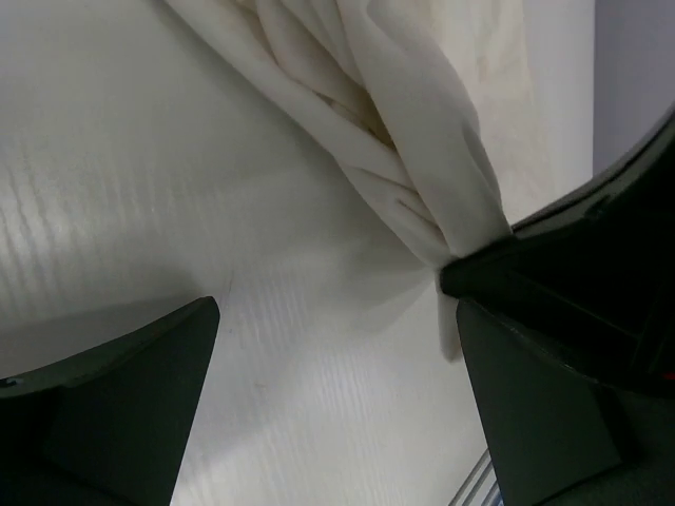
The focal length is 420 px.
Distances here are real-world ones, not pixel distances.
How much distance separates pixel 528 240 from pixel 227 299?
0.112 metres

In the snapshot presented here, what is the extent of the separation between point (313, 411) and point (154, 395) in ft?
0.355

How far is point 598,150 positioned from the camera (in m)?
0.614

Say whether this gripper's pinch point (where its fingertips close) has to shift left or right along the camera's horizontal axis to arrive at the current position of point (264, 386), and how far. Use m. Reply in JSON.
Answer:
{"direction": "left", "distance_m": 0.030}

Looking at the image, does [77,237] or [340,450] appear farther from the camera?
[340,450]

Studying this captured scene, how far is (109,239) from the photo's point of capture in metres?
0.124

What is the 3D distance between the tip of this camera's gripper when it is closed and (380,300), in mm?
83

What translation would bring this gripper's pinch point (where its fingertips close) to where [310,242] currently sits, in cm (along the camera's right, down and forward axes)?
(-1.2, -2.5, 3.7)

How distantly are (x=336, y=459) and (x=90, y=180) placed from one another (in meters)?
0.171

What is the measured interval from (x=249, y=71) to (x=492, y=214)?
0.100 meters

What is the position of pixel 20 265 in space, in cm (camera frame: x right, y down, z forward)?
(-8.5, 0.1, 10.9)

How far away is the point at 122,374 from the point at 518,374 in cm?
9.0

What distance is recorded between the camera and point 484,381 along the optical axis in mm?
123

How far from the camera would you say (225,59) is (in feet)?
0.485

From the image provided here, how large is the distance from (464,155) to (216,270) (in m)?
0.096

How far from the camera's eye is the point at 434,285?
27.2cm

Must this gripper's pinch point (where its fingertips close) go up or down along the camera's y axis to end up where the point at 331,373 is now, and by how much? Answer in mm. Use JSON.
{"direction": "down", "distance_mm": 39}

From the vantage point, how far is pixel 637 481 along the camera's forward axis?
0.063 m

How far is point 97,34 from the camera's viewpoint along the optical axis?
118 millimetres

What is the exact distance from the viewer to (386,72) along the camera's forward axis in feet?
0.426

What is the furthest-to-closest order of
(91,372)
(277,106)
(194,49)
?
(277,106), (194,49), (91,372)

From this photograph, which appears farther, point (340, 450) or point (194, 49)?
point (340, 450)

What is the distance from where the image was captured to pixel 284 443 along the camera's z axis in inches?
7.25

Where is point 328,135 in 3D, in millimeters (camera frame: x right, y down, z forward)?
(-4, -46, 154)

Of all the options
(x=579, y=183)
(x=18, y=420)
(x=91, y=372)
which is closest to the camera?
(x=18, y=420)

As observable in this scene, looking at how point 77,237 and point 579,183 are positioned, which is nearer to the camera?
point 77,237

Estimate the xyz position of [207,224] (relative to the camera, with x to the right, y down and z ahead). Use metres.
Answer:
(-0.048, -0.013, 0.148)
